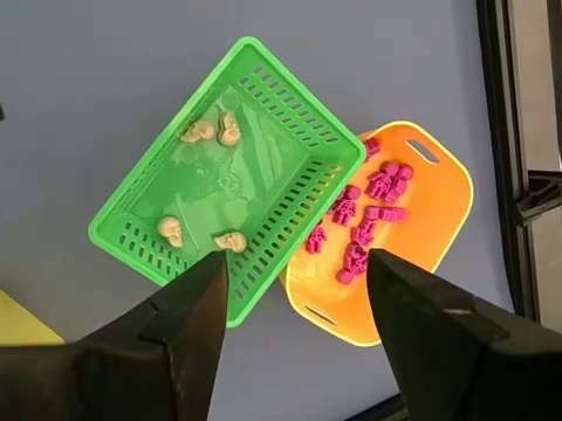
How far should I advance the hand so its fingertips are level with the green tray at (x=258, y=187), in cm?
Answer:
18.7
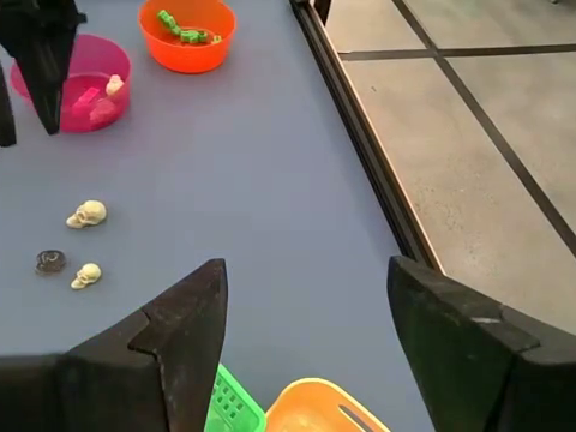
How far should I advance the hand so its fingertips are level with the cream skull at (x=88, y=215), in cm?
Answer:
22.8
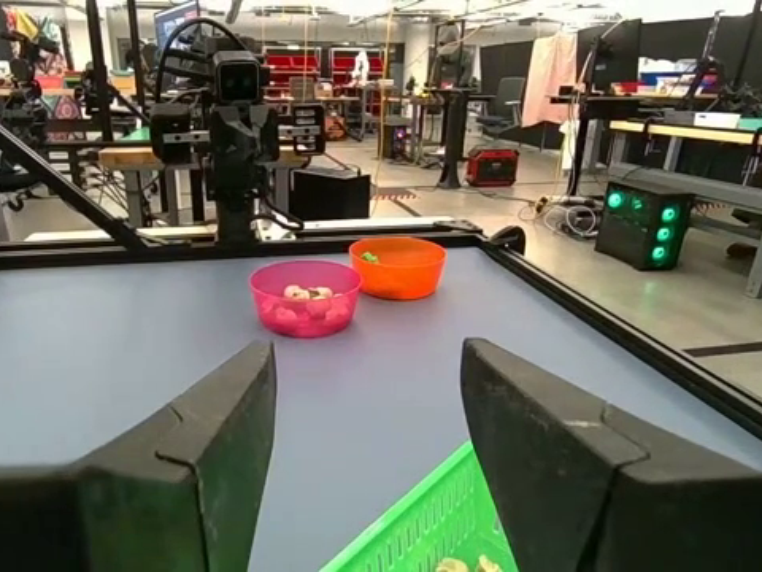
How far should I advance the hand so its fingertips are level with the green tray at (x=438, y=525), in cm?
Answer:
10.5
